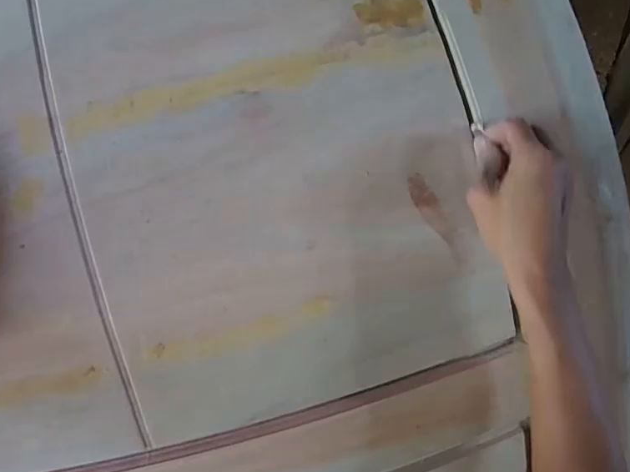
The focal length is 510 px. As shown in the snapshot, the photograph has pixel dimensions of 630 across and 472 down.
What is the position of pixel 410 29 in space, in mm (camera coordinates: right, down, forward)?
(89, -186, 431)

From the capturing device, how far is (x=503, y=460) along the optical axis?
463mm

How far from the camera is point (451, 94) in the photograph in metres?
0.438

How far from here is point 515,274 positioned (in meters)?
0.371

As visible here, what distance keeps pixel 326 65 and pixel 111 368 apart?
30.7cm

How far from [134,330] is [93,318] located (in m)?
0.035

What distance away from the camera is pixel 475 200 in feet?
1.302

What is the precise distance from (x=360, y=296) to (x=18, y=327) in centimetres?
28.4

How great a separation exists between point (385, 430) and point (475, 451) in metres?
0.110

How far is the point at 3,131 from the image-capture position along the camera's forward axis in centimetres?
36.3

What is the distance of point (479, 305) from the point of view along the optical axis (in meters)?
0.438

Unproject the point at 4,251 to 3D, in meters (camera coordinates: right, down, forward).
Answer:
(-0.251, 0.008, 0.361)

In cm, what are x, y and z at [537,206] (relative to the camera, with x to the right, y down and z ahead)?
(17.1, -2.5, 36.7)

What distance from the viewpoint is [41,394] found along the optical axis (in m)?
0.366

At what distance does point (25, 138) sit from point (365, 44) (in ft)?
0.976

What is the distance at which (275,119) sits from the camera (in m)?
0.410

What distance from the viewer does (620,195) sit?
46.8 cm

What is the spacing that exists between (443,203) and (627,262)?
9.05 inches
